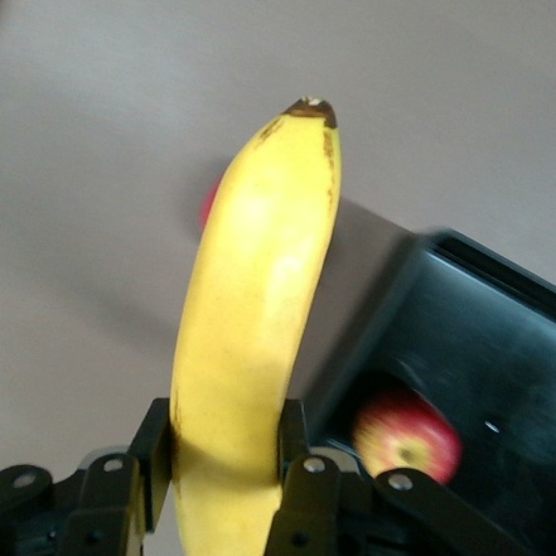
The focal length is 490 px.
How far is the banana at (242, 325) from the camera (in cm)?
13.8
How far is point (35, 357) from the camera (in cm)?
43.4
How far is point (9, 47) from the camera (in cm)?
39.6
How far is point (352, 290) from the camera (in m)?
0.40
